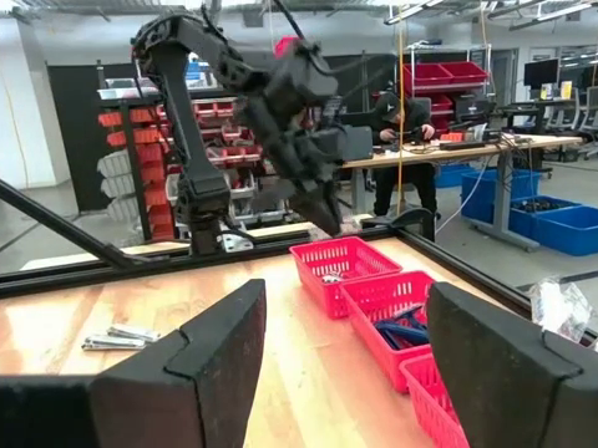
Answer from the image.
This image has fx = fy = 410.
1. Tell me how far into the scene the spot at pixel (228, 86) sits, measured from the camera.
0.53 m.
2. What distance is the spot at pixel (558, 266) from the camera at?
2.49 m.
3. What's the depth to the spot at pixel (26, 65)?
4.52 m.
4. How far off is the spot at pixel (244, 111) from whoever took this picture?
0.52 m.
